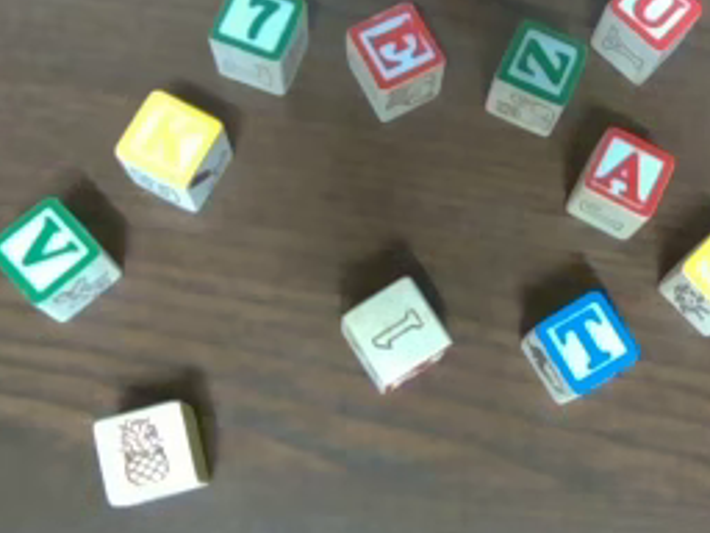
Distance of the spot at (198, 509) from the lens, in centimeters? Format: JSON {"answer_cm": 34.1}
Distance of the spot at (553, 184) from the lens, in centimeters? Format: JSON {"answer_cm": 37.5}
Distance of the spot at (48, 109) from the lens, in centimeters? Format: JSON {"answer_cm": 38.3}
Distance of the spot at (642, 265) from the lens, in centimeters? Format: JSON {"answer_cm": 36.6}
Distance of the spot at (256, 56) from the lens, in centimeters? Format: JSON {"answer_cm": 35.8}
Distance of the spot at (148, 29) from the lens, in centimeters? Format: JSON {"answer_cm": 39.3}
